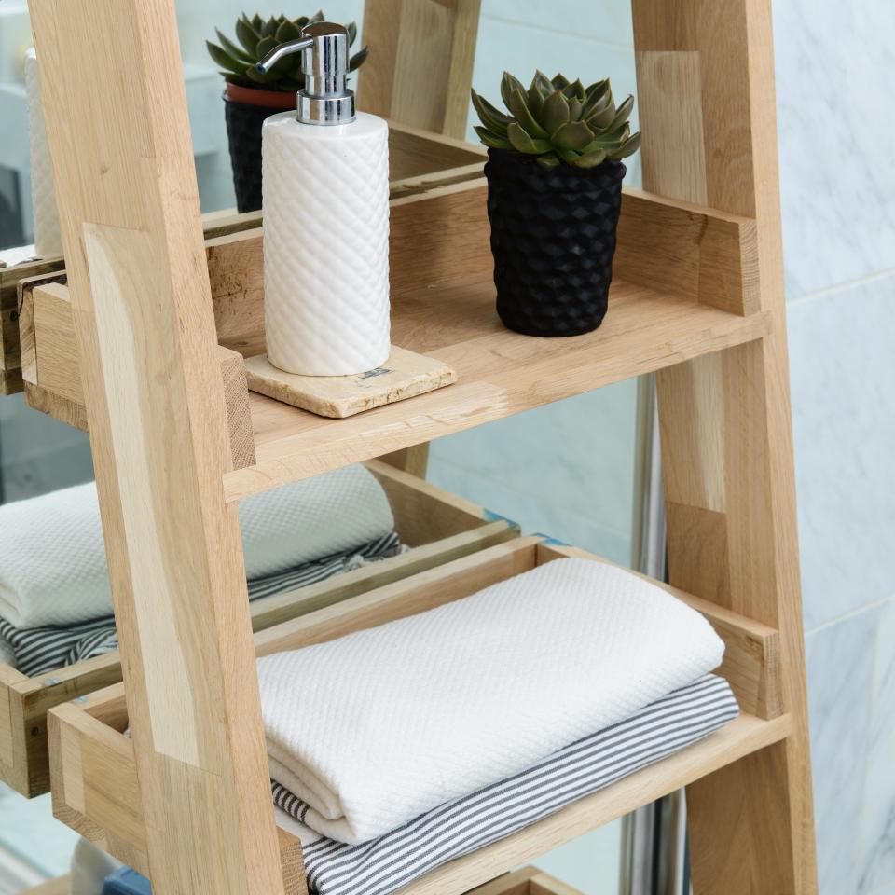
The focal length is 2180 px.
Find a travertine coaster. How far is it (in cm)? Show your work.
Position in the image: (350, 388)
Endpoints: (249, 388), (456, 378)
Span in pixels = sqrt((456 - 249)**2 + (388 - 378)**2) = 207 px
Actual span ~ 11.0 cm
Depth = focal length * actual span / span in pixels = 2180 * 11.0 / 207 = 115.8 cm
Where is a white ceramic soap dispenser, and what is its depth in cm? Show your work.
Position in the image: (324, 218)
Endpoints: (319, 22), (330, 375)
Span in pixels = sqrt((330 - 319)**2 + (375 - 22)**2) = 353 px
Actual span ~ 18.4 cm
Depth = focal length * actual span / span in pixels = 2180 * 18.4 / 353 = 113.6 cm
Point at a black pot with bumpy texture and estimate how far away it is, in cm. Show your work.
Position in the image: (552, 242)
Endpoints: (548, 170), (556, 336)
Span in pixels = sqrt((556 - 548)**2 + (336 - 170)**2) = 166 px
Actual span ~ 9.4 cm
Depth = focal length * actual span / span in pixels = 2180 * 9.4 / 166 = 123.4 cm
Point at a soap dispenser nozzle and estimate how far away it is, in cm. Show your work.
Position in the image: (319, 73)
Endpoints: (308, 25), (332, 123)
Span in pixels = sqrt((332 - 308)**2 + (123 - 25)**2) = 101 px
Actual span ~ 5.2 cm
Depth = focal length * actual span / span in pixels = 2180 * 5.2 / 101 = 112.2 cm
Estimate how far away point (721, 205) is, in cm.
129.7
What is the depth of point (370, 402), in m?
1.137
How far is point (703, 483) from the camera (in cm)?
138.0
